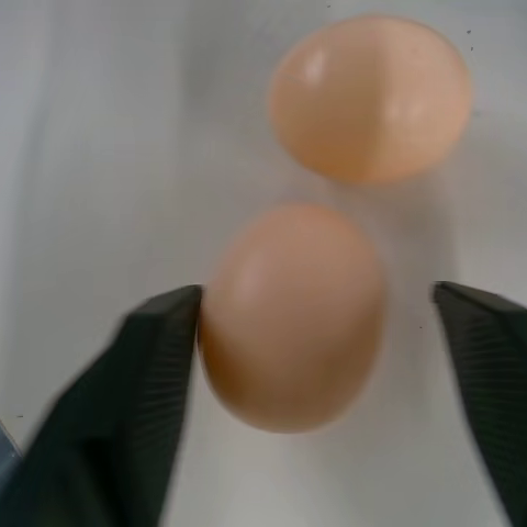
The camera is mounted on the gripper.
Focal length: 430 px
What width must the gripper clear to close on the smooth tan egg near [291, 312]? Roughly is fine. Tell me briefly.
4 cm, roughly.
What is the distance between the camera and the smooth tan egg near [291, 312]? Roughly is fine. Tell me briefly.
8 cm or so.
